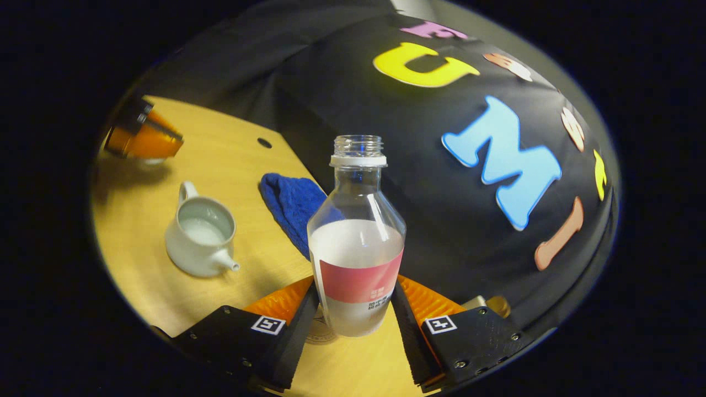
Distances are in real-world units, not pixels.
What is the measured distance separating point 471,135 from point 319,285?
1.687 ft

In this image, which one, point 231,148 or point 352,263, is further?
point 231,148

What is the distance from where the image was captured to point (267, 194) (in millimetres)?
319

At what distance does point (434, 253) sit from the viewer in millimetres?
426

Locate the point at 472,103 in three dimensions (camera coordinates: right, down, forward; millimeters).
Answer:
(361, -340, 361)

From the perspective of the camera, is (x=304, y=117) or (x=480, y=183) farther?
(x=304, y=117)

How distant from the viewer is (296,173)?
0.515m

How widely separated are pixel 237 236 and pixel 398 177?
0.402 meters

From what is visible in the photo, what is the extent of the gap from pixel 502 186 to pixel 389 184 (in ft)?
1.070

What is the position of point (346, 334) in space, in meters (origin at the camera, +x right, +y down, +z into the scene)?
(-0.006, 0.130, 0.114)

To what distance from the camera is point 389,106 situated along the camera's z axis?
1.513 feet

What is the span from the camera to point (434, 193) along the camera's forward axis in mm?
423

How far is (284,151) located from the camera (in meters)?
0.563

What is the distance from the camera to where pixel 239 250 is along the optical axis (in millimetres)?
197

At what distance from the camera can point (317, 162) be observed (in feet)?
1.897

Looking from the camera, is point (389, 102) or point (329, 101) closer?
point (389, 102)

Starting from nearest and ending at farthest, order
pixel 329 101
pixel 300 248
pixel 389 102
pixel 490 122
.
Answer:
pixel 300 248 < pixel 490 122 < pixel 389 102 < pixel 329 101

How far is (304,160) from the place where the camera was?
602 millimetres

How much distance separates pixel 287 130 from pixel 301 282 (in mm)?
622

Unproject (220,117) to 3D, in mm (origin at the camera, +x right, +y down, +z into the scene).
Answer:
(-493, -361, 439)

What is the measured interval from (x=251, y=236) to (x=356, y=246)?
217mm

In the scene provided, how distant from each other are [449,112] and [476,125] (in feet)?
0.290

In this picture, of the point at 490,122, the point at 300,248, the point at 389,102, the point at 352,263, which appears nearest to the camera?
the point at 352,263
